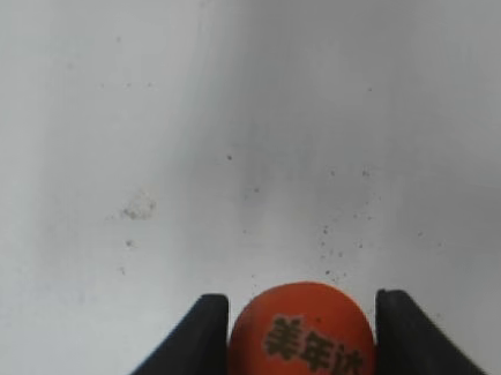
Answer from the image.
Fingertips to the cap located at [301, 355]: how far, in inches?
~0.7in
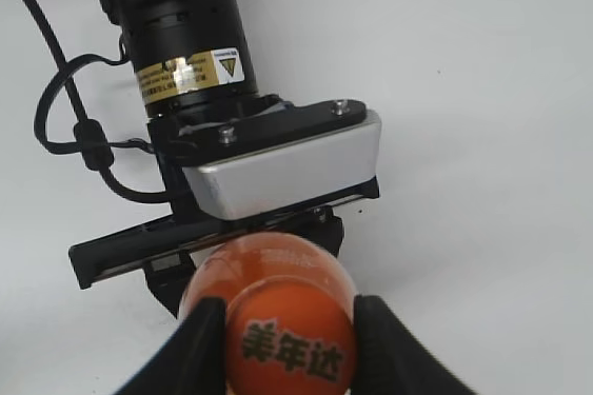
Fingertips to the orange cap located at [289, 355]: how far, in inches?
~0.6in
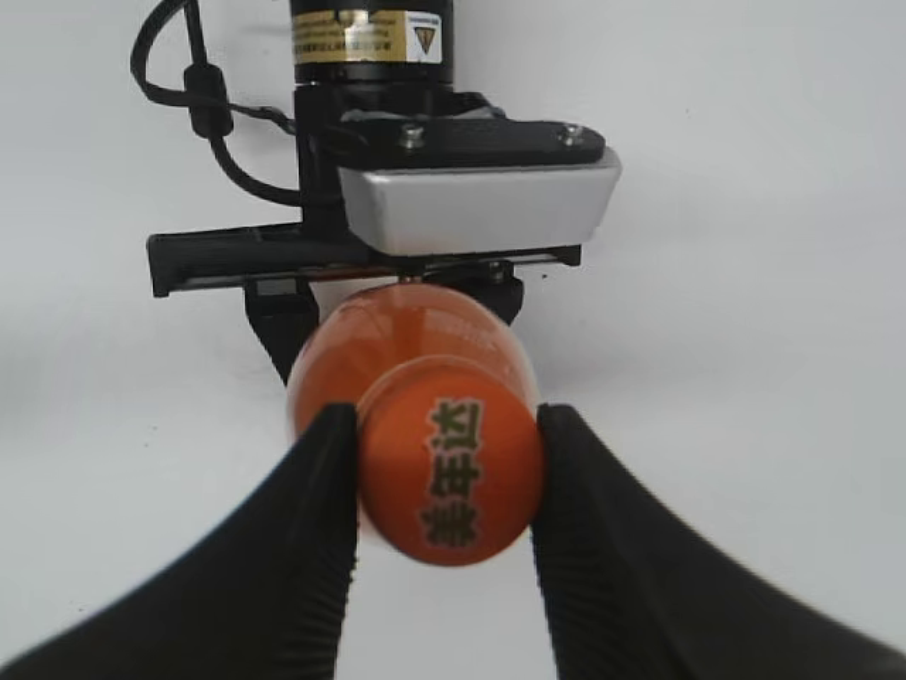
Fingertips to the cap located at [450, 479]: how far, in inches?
~0.7in
